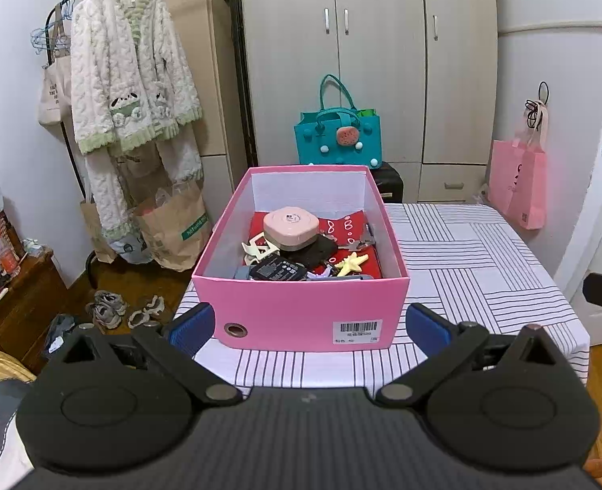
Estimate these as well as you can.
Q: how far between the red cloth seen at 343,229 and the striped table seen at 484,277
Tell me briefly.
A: ~24.7 cm
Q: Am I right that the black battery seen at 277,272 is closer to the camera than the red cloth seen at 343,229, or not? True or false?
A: True
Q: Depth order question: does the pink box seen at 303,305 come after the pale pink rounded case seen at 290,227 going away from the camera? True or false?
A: False
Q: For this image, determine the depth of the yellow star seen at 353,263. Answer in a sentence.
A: It's about 38.9 cm away.
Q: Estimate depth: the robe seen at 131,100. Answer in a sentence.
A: I'd say 82.3 cm.
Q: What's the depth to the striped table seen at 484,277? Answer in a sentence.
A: I'd say 40.3 cm.
